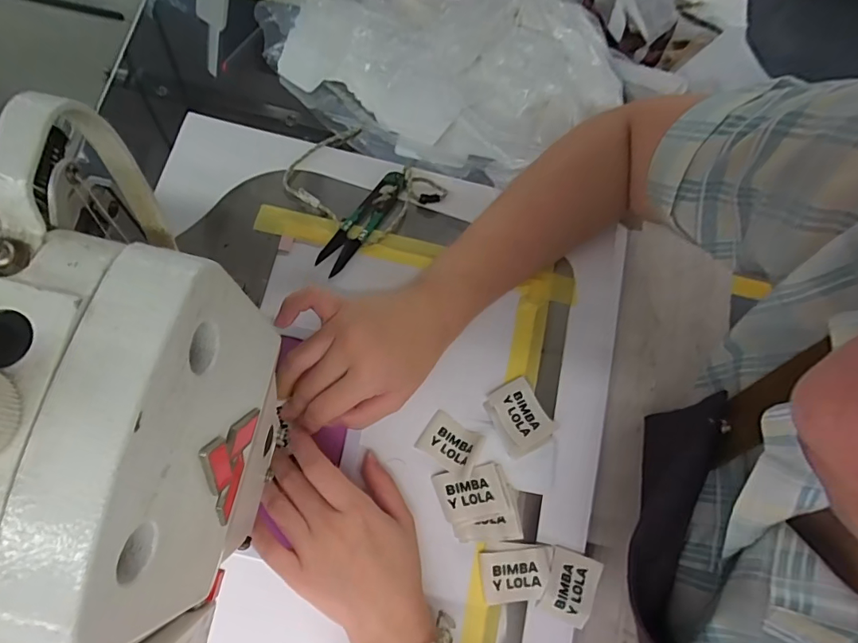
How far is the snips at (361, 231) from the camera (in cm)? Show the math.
Opposite edges: (404, 172), (317, 265)
Actual size ≈ 10.5 cm
Apparent size = √((404 - 317)² + (265 - 172)²) = 127 px
Focal length ≈ 470 px
Depth = focal length · actual size / apparent size = 470 · 10.5 / 127 = 38.9 cm
